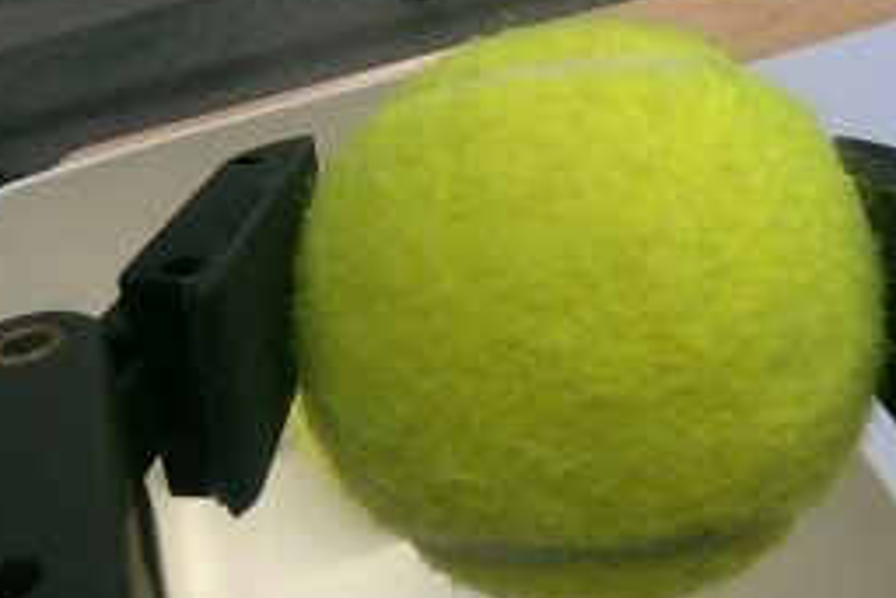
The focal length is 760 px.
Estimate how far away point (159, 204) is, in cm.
20.7
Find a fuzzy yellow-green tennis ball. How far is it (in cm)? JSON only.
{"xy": [589, 299], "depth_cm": 7.4}
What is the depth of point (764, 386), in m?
0.08
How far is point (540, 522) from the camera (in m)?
0.08
